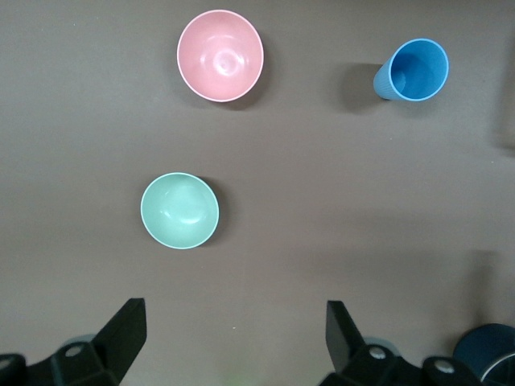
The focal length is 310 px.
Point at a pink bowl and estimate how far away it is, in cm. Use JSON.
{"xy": [220, 55], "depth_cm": 52.3}
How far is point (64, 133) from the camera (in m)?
0.566
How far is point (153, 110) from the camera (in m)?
0.556
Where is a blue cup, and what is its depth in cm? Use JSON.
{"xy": [415, 72], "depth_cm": 50.0}
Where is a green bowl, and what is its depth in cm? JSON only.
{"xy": [179, 204], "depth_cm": 57.7}
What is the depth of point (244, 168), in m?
0.572
